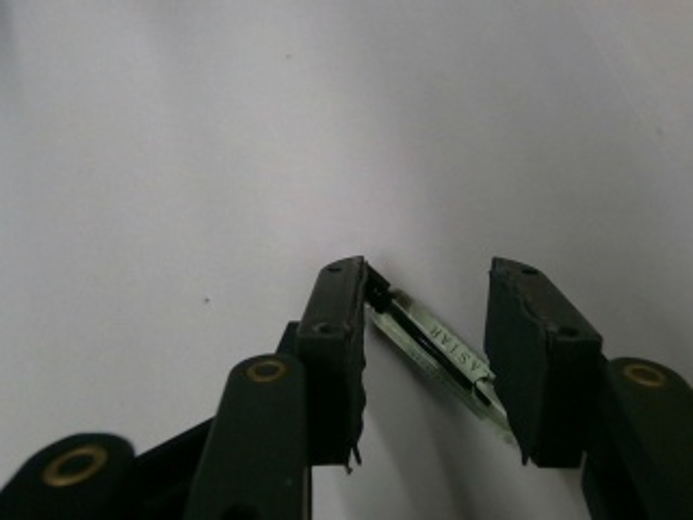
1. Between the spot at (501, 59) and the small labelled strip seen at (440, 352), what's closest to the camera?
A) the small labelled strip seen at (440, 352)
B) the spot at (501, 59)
A) the small labelled strip seen at (440, 352)
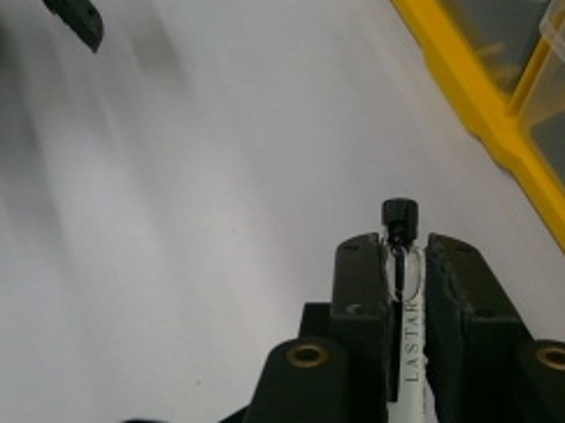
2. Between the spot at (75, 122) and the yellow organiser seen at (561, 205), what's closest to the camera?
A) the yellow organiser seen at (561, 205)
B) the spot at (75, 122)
A) the yellow organiser seen at (561, 205)
